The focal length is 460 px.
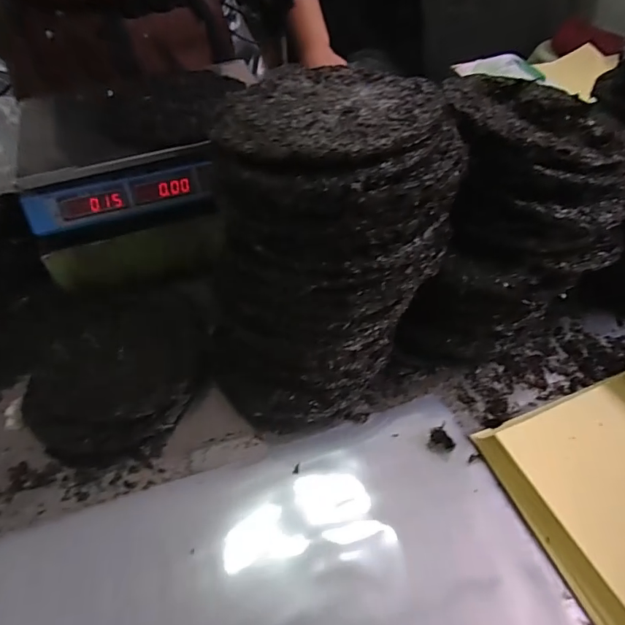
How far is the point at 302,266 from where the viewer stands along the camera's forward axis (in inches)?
15.50

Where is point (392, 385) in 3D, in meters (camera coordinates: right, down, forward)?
(0.097, 0.089, 0.552)

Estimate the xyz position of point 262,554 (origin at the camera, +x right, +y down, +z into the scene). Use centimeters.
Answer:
(-4.8, 23.2, 43.7)

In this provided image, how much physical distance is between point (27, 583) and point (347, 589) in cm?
28.6

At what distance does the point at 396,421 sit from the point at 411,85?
0.349 meters

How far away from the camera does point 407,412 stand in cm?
53.0

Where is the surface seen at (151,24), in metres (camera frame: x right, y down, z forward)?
(-0.262, -0.469, 0.741)

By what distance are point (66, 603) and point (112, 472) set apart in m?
0.124

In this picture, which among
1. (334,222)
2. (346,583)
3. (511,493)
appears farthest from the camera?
(511,493)

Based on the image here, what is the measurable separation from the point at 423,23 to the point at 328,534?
2.403 metres

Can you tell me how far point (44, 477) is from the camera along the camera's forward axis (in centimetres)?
49.4

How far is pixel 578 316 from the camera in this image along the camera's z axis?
0.620m

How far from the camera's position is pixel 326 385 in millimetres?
522

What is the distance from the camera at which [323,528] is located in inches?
17.42

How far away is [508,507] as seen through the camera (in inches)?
18.12

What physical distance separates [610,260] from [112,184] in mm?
583

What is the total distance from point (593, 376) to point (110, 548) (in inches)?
22.37

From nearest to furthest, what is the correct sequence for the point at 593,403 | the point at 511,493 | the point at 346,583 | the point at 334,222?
the point at 334,222 < the point at 346,583 < the point at 511,493 < the point at 593,403

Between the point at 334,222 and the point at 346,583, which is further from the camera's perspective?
the point at 346,583

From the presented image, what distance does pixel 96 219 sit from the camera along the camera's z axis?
23.09 inches

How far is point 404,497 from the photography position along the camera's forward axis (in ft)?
1.532

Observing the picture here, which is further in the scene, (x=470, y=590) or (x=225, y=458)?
(x=225, y=458)

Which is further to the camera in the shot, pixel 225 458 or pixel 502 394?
pixel 502 394
